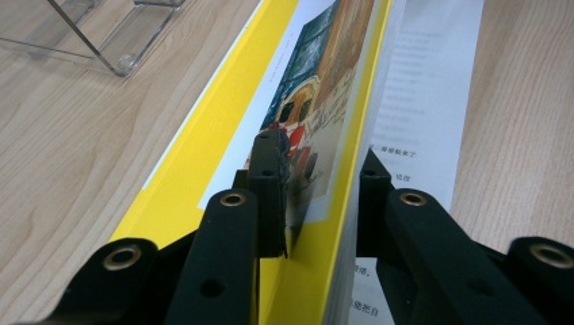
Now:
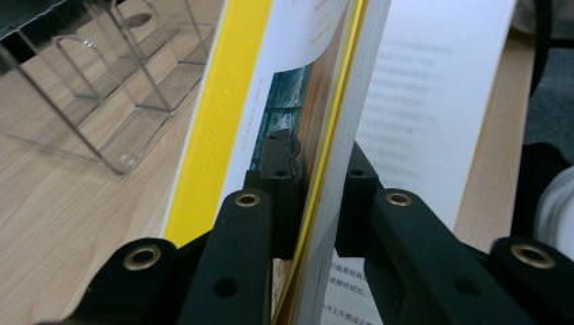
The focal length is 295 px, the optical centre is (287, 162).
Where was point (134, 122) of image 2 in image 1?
[135, 22]
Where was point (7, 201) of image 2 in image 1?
[1, 108]
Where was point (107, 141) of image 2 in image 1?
[106, 41]
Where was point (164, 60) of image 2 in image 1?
out of view
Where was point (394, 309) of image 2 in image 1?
on the gripper
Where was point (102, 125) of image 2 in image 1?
[99, 27]
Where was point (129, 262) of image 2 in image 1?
on the gripper
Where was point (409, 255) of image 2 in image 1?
on the gripper
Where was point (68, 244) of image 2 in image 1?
[67, 151]
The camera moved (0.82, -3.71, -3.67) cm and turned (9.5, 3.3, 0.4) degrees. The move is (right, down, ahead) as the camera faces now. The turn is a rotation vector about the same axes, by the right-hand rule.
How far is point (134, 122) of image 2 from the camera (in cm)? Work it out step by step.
Match in image 1: (135, 22)
Lens distortion: small
Without the rotation = (135, 22) rotated by (-9.5, -3.3, -0.4) degrees = (122, 76)
Disparity in y = 76 - 122 = -46 px
Pixels from centre = 76 - 162 = -86 px
Depth = (focal length * move down - pixels from centre * move ahead) / disparity = (295 * (-3.71) - (-86) * (-3.67)) / (-46) = (-1094.45 - 315.62) / (-46) = -1410.07 / (-46) = 30.7 cm
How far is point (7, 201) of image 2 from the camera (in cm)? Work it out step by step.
Match in image 1: (1, 108)
Lens distortion: small
Without the rotation = (1, 108) rotated by (-9.5, -3.3, -0.4) degrees = (-29, 158)
Disparity in y = 158 - 201 = -43 px
Pixels from centre = 158 - 162 = -4 px
Depth = (focal length * move down - pixels from centre * move ahead) / disparity = (295 * (-3.71) - (-4) * (-3.67)) / (-43) = (-1094.45 - 14.68) / (-43) = -1109.13 / (-43) = 25.8 cm
